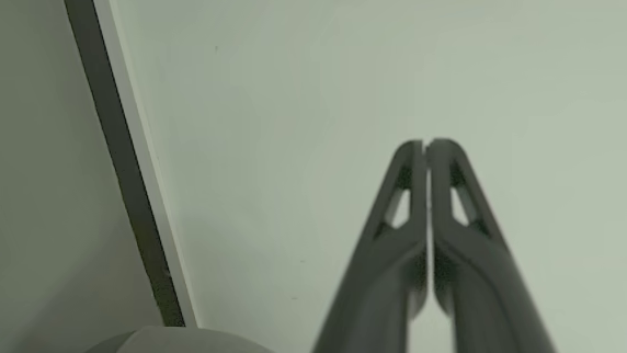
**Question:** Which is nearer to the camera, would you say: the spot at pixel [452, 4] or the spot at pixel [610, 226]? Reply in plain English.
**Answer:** The spot at pixel [452, 4] and the spot at pixel [610, 226] differ in depth, and the closer of them is the spot at pixel [452, 4].

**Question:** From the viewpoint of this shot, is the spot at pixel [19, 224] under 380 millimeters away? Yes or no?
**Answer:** no

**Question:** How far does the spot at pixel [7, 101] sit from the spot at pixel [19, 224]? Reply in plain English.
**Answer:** The straight-line distance between the spot at pixel [19, 224] and the spot at pixel [7, 101] is 154 millimeters.

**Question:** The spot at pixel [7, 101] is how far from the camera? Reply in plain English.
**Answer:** Measured from the camera, the spot at pixel [7, 101] is 701 millimeters away.

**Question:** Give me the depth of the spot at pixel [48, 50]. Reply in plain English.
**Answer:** Looking through the camera, the spot at pixel [48, 50] is about 756 millimeters away.

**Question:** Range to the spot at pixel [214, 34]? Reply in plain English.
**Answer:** From where the picture was taken, the spot at pixel [214, 34] is about 758 millimeters away.

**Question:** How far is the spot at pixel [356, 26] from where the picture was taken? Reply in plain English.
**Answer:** The spot at pixel [356, 26] lies at roughly 709 millimeters from the camera.

